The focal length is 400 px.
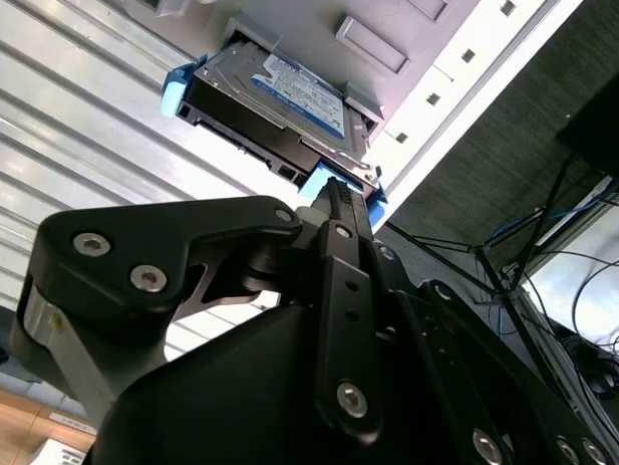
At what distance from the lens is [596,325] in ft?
4.396

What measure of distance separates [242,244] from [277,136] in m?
0.093

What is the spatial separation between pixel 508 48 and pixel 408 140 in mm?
99

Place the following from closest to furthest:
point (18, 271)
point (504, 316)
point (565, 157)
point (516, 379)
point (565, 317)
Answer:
point (516, 379), point (18, 271), point (565, 157), point (565, 317), point (504, 316)

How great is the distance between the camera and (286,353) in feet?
0.249

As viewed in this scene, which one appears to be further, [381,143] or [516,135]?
[516,135]

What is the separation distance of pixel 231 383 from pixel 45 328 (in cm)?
4.1

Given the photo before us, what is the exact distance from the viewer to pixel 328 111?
24.1 cm

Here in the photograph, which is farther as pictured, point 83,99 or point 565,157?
point 565,157

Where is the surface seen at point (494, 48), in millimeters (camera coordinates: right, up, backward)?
(140, 140, -298)

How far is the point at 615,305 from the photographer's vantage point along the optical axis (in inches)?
50.74

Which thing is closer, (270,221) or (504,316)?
(270,221)

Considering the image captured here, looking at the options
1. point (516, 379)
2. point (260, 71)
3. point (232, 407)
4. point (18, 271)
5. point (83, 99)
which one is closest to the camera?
point (232, 407)

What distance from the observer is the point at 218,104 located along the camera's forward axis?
0.580 feet

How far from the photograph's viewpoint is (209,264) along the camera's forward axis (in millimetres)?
98

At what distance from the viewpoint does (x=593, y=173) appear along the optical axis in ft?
3.862

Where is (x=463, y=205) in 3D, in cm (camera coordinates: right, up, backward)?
(49.9, 8.7, -127.6)

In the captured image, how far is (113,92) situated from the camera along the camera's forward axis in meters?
0.327

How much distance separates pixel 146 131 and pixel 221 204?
27.9 centimetres

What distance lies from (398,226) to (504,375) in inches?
49.54

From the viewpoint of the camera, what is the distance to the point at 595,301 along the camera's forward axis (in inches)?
50.52

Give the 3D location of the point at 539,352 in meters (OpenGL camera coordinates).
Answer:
(0.545, -0.283, -0.932)

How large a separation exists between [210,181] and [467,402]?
327 mm
